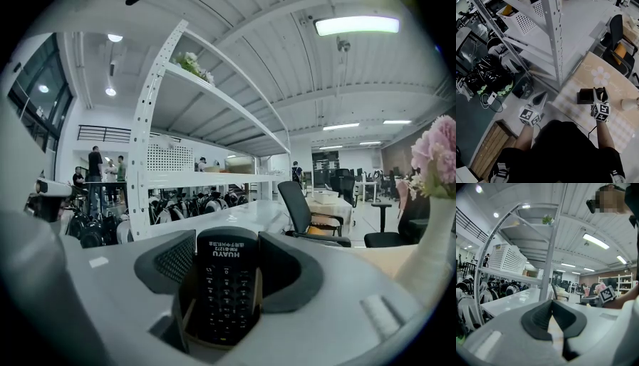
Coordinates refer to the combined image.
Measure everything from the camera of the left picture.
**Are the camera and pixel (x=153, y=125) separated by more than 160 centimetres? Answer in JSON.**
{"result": false}

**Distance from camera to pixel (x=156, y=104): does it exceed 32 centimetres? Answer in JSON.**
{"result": true}

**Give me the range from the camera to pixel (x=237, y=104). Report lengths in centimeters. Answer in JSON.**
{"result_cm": 56.4}

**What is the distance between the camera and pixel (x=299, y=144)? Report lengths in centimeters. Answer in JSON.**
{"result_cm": 422.7}

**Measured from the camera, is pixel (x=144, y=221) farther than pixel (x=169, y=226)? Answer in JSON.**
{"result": false}

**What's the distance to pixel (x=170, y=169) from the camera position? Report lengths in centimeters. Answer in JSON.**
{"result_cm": 61.7}

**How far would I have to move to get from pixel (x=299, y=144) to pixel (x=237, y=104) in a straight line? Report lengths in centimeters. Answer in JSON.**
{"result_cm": 505.0}

